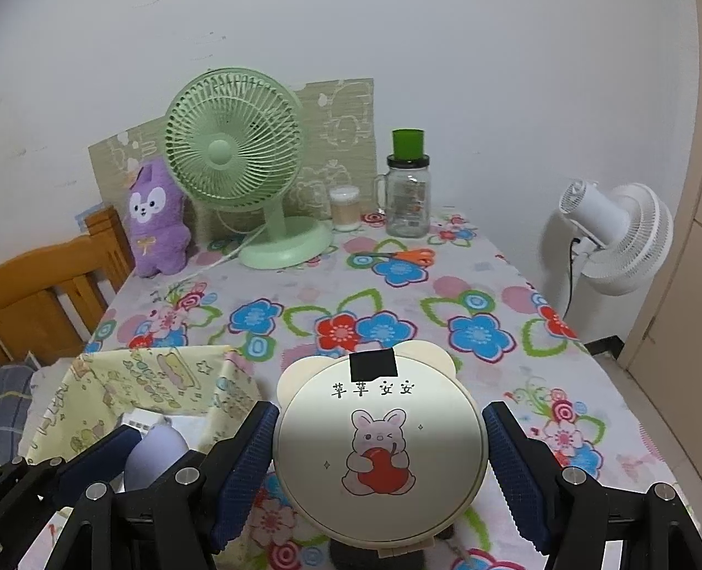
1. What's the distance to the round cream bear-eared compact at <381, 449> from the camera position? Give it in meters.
The round cream bear-eared compact at <381, 449> is at a depth of 0.10 m.
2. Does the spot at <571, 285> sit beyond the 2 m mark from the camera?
No.
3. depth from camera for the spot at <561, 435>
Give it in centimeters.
From where the picture was taken, the spot at <561, 435> is about 25 cm away.
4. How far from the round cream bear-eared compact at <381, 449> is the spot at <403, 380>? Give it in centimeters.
In the real scene, the spot at <403, 380> and the round cream bear-eared compact at <381, 449> are separated by 3 cm, point to point.
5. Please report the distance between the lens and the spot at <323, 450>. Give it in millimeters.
Looking through the camera, the spot at <323, 450> is about 102 mm away.
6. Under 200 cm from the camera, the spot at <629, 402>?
Yes.
